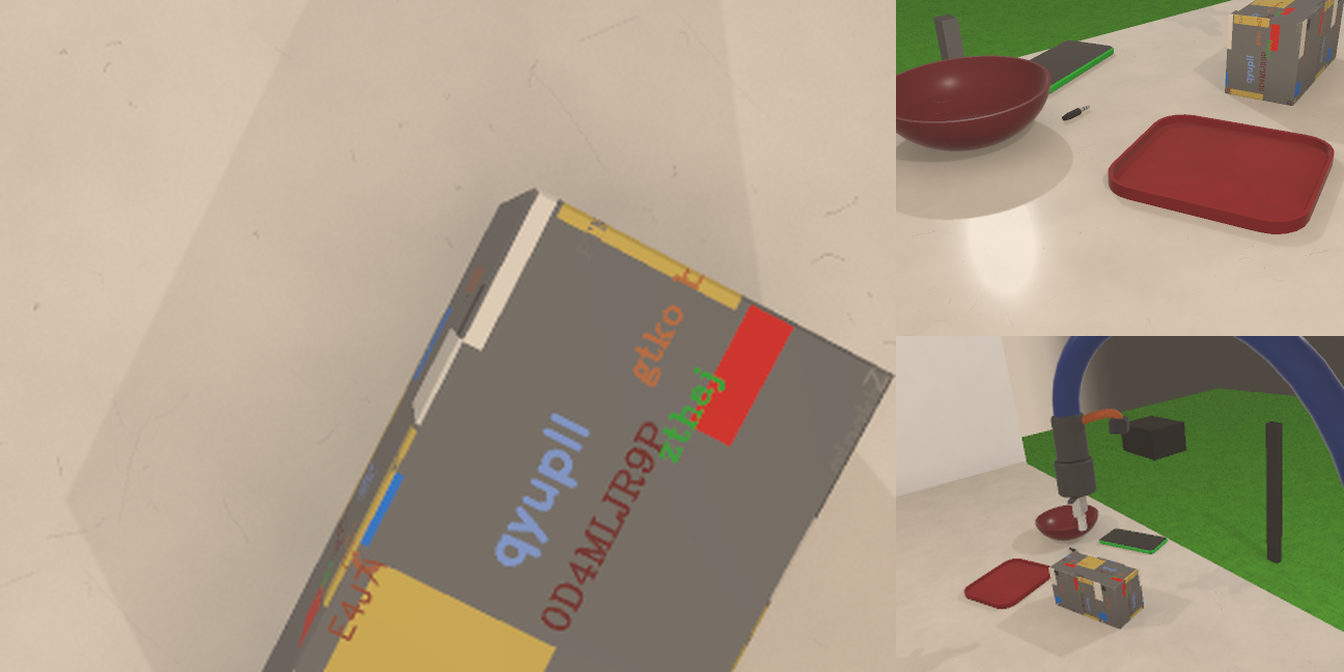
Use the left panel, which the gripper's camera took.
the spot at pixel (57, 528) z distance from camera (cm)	31.3
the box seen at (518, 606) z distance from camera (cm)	23.5
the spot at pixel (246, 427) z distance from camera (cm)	31.3
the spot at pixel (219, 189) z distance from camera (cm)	31.0
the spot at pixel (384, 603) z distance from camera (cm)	23.4
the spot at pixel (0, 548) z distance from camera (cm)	31.3
